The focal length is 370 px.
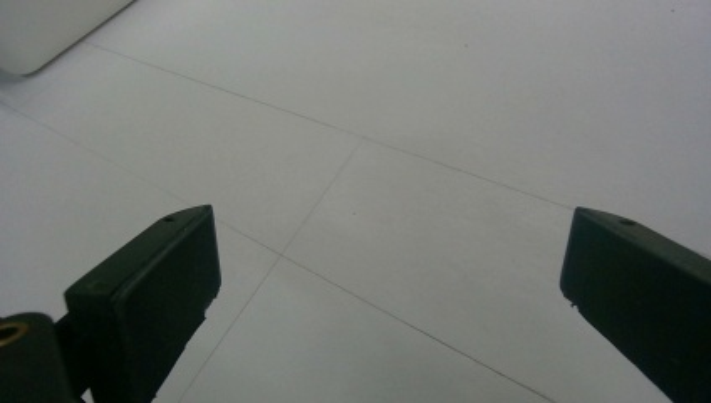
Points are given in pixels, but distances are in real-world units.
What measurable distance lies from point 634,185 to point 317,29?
257 millimetres

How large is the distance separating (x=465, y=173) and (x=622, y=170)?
8.3 cm

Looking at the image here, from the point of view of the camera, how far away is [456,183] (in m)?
0.21

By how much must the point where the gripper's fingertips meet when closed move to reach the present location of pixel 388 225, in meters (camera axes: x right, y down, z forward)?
(0.010, 0.007, 0.091)

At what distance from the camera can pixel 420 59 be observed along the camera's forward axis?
0.27 m

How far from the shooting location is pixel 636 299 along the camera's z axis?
71 millimetres

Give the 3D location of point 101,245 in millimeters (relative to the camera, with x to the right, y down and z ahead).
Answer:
(-160, 28, 228)

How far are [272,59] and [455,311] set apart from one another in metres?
0.24

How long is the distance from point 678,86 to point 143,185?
0.35m

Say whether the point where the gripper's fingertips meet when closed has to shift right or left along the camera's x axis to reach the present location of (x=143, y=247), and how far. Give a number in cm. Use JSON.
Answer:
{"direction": "left", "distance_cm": 5.1}

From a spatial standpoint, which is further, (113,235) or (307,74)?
(307,74)

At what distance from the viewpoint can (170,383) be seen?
17.8 cm

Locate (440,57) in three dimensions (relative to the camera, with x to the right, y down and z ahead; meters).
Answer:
(0.063, -0.105, 0.268)

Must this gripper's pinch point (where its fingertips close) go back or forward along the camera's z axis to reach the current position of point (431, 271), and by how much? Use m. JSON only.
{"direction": "forward", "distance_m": 0.074}

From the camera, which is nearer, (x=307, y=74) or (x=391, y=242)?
(x=391, y=242)

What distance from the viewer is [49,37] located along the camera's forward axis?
338mm

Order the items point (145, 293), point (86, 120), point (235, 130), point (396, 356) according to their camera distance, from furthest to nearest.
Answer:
1. point (86, 120)
2. point (235, 130)
3. point (396, 356)
4. point (145, 293)

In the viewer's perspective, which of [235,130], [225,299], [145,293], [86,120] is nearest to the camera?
[145,293]

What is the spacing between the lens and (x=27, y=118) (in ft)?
1.02

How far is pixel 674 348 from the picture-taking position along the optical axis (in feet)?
0.21

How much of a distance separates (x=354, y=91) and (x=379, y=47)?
0.165ft

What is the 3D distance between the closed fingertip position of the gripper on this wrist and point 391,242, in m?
0.09

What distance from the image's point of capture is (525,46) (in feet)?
0.85

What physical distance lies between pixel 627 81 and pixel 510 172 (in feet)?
0.34

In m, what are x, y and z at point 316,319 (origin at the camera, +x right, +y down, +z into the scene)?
(-0.019, 0.060, 0.183)

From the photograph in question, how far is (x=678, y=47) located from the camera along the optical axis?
235mm
